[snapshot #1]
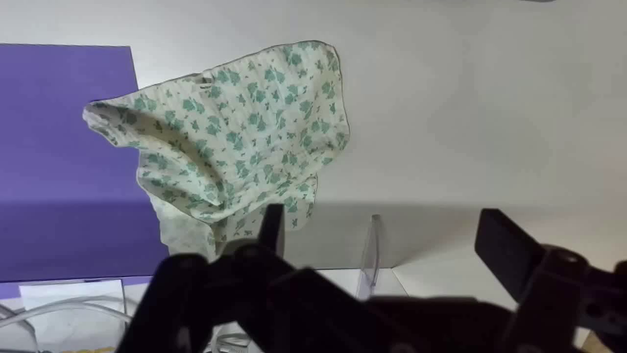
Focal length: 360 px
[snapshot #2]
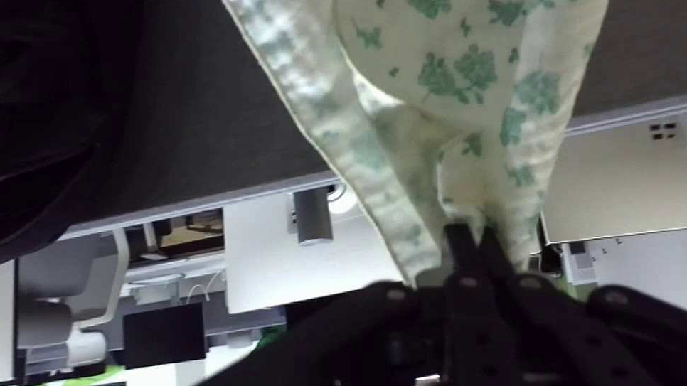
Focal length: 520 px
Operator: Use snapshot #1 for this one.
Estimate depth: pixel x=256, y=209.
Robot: 507 mm.
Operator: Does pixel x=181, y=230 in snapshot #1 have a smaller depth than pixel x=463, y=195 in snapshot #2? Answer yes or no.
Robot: No.
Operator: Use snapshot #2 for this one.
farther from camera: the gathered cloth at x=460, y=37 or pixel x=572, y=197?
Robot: Pixel x=572, y=197.
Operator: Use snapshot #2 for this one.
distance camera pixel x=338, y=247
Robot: 967 mm.
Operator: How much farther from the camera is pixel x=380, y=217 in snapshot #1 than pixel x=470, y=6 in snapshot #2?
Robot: 383 mm.
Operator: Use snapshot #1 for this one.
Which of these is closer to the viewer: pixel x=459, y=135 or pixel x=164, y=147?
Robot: Pixel x=164, y=147.
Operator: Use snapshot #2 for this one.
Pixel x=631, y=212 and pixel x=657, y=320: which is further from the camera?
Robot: Pixel x=631, y=212.
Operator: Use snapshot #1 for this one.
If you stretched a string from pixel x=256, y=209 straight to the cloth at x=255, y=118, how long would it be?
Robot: 130 mm.
